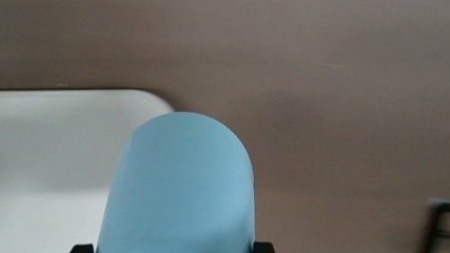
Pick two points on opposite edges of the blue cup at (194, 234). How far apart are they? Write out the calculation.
Real span ~ 5.7 cm
Edge pixels: (100, 234), (253, 234)
Span in pixels = 253 - 100 = 153 px
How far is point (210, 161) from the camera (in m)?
0.175
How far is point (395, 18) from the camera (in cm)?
29.6
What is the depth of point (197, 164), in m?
0.171
